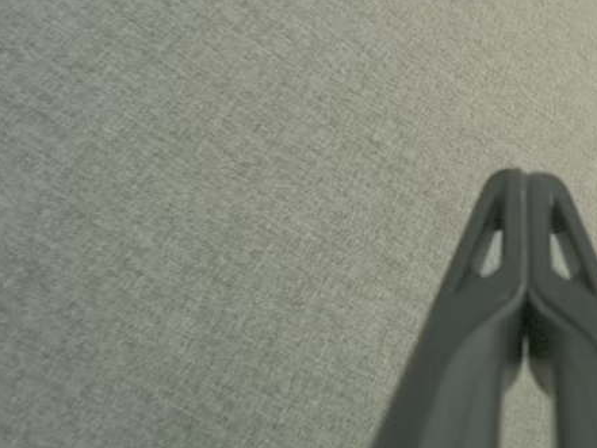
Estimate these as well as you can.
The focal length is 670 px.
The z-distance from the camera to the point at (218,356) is 17.2 centimeters.
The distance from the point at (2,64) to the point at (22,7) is 1.9 centimeters.
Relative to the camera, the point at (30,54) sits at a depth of 18.4 centimeters.
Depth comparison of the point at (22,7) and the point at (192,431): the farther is the point at (22,7).
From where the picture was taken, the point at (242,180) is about 19.2 centimeters away.
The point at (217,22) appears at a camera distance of 21.2 centimeters.
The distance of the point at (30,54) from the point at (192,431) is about 9.9 centimeters.
